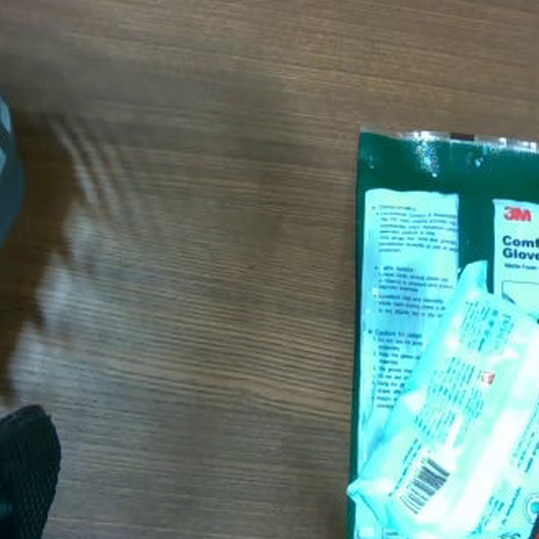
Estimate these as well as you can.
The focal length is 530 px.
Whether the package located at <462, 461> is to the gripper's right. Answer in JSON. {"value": true}
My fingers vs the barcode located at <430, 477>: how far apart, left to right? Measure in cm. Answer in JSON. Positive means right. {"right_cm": 4.0}
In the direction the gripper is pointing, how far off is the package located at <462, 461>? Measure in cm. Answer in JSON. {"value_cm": 9.1}
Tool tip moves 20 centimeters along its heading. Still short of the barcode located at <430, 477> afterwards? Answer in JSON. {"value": false}
